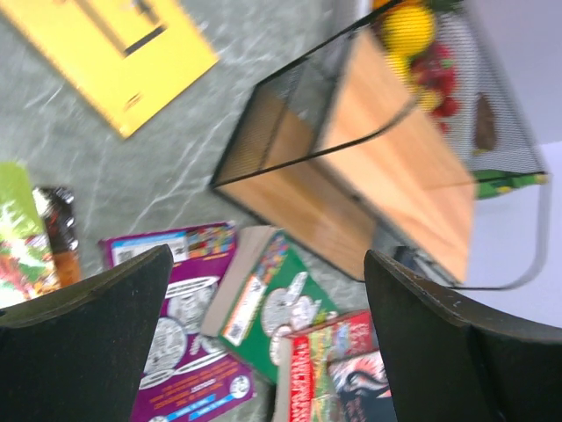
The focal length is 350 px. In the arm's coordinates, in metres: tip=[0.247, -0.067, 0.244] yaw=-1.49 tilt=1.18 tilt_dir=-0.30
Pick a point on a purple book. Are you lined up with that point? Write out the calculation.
Purple book: at (191, 381)
Where the gripper would land if lowered straight down: (108, 258)
Gap right in the picture ≈ 0.080 m
Gap up in the picture ≈ -0.118 m
Picture right, in the arm's axes = (cos(yaw), sin(yaw)) = (cos(-1.49), sin(-1.49)) = (0.081, -0.997)
Picture up, in the arm's axes = (-sin(yaw), cos(yaw)) = (0.997, 0.081)
Move = gap right × picture right + gap up × picture up = 0.080 × (0.081, -0.997) + (-0.118) × (0.997, 0.081) = (-0.111, -0.089) m
Target = tip + move = (0.247, -0.067) + (-0.111, -0.089) = (0.136, -0.156) m
Length of the move = √((-0.111)² + (-0.089)²) = 0.142 m
Lined up (within 0.02 m)? 0.142 ≥ 0.02, so no
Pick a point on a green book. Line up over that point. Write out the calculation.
Green book: at (268, 298)
Where the gripper would land if lowered straight down: (108, 258)
Gap right in the picture ≈ 0.150 m
Gap up in the picture ≈ -0.038 m
Picture right, in the arm's axes = (cos(yaw), sin(yaw)) = (cos(-1.49), sin(-1.49)) = (0.081, -0.997)
Picture up, in the arm's axes = (-sin(yaw), cos(yaw)) = (0.997, 0.081)
Move = gap right × picture right + gap up × picture up = 0.150 × (0.081, -0.997) + (-0.038) × (0.997, 0.081) = (-0.026, -0.153) m
Target = tip + move = (0.247, -0.067) + (-0.026, -0.153) = (0.221, -0.220) m
Length of the move = √((-0.026)² + (-0.153)²) = 0.155 m
Lined up before the move (within 0.02 m)? 0.155 ≥ 0.02, so no
